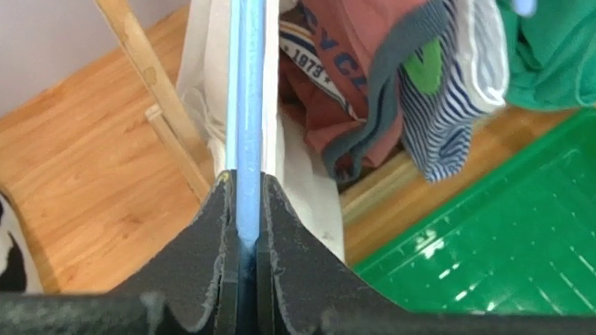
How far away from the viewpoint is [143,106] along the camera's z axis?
75.1 centimetres

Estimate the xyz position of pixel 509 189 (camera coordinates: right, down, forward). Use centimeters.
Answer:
(22.2, 2.2, 64.9)

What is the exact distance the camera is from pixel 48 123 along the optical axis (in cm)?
75.4

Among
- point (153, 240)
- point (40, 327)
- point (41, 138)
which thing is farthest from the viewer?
point (41, 138)

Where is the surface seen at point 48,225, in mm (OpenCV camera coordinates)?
(-300, 69, 694)

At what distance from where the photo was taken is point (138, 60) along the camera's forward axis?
41.2 cm

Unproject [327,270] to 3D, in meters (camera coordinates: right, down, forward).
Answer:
(0.004, 0.015, 0.088)

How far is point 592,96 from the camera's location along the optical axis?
1.874ft

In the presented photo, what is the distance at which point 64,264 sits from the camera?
67.2 centimetres

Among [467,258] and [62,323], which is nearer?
[62,323]

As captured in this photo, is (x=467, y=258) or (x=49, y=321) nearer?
(x=49, y=321)

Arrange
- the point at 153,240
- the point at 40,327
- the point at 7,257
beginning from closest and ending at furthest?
the point at 40,327, the point at 7,257, the point at 153,240

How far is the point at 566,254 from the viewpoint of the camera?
62.2 centimetres

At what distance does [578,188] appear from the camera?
0.648 m

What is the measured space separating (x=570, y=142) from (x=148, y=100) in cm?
49.5

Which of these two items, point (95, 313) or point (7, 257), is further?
point (7, 257)

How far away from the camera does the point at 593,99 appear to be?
1.867 feet

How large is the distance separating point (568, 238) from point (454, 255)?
11.5 centimetres

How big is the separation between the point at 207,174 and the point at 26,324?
577 mm

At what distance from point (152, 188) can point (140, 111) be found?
112mm

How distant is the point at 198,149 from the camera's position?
0.553 meters

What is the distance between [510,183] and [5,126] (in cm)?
62.9

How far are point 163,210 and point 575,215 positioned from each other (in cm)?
44.5
